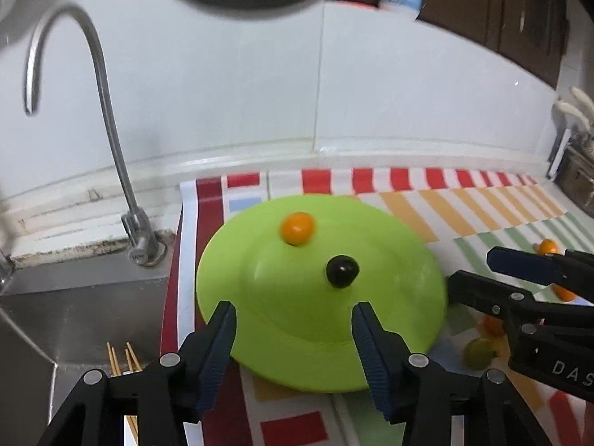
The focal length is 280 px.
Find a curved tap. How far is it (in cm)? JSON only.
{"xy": [113, 143], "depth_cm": 19.1}
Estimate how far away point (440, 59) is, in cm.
29.8
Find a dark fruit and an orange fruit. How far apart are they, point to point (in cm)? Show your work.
Dark fruit: pixel (342, 271), depth ≈ 21.9 cm
Orange fruit: pixel (297, 227), depth ≈ 26.4 cm
Gap in the image plane ≈ 5.1 cm
Depth gap = 26.4 − 21.9 = 4.5 cm
Straight-line distance = √(gap in the image plane² + depth gap²) = √(5.1² + 4.5²) = 6.8 cm
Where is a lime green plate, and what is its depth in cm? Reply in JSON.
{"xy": [297, 337], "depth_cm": 19.8}
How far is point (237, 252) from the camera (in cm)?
25.0
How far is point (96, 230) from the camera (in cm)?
29.3
